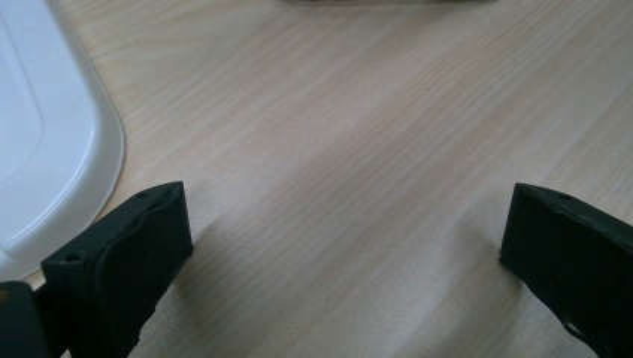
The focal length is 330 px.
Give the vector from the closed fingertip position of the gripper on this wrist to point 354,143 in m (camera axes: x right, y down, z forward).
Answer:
(0.004, -0.020, 0.001)

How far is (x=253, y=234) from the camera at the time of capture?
10.1cm

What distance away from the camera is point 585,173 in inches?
4.28

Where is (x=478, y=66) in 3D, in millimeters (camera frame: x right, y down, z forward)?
(65, -46, 130)

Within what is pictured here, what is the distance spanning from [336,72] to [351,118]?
0.91 inches

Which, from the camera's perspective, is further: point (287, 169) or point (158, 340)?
point (287, 169)

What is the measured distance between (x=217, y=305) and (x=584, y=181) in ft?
0.41

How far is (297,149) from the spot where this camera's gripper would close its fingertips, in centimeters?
2.4

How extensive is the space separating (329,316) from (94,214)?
0.08 meters

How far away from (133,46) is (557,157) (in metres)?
0.17

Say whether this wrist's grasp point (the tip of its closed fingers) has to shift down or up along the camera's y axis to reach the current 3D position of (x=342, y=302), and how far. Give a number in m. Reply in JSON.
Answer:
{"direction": "down", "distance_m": 0.028}

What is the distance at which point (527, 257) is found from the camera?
7.4 centimetres

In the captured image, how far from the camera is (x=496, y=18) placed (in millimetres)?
142

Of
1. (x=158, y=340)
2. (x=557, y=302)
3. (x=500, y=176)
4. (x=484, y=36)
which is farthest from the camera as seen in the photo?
(x=484, y=36)

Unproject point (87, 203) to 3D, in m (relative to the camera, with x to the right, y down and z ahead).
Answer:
(-0.069, 0.007, 0.097)

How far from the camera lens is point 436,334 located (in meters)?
0.09

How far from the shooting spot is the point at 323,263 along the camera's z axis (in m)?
0.10

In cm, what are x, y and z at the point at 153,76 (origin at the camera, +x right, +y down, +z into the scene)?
(-6.5, -4.1, 12.9)

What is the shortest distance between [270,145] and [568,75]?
12.0 cm

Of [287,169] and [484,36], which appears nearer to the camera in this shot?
[287,169]

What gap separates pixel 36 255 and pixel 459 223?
0.12 meters

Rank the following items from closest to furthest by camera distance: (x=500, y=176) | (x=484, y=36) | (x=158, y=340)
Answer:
(x=158, y=340) → (x=500, y=176) → (x=484, y=36)

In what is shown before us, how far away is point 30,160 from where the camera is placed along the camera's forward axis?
0.320ft

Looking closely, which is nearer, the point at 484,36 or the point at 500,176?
the point at 500,176

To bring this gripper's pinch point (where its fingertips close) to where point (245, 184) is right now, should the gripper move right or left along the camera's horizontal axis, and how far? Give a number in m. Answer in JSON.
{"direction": "left", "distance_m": 0.033}

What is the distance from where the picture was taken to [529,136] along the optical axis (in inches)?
4.55

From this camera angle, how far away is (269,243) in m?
0.10
